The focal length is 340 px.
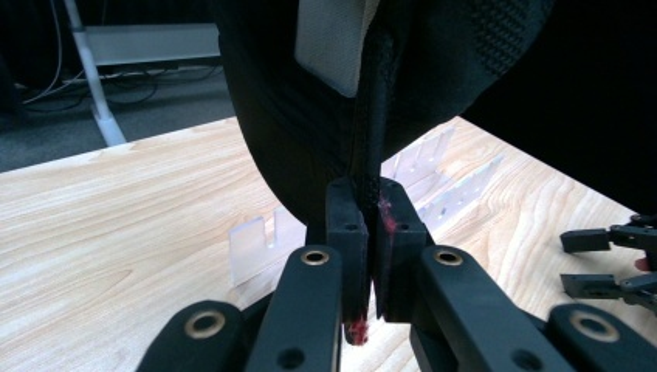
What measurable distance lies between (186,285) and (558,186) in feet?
1.56

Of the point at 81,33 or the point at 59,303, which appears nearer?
the point at 59,303

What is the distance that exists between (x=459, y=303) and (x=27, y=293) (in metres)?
0.31

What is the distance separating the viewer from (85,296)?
245 millimetres

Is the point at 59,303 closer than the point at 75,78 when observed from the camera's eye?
Yes

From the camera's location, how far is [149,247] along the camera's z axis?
0.29m

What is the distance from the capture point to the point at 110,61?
4.426 ft

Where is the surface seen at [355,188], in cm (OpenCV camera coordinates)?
(0.7, 0.1, 9.4)

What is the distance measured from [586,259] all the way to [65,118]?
5.919 feet

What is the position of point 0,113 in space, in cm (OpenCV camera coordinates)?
(-133.9, -29.6, 136.6)

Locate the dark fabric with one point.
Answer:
[295, 123]

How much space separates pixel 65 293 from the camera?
24.4 cm

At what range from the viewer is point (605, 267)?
1.162ft

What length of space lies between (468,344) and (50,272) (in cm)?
31.2

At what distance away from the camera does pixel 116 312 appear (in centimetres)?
24.0

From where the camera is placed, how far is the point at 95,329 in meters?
0.23

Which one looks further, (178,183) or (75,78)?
(75,78)

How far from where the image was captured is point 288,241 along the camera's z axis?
28.2 centimetres

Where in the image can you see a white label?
(333, 39)
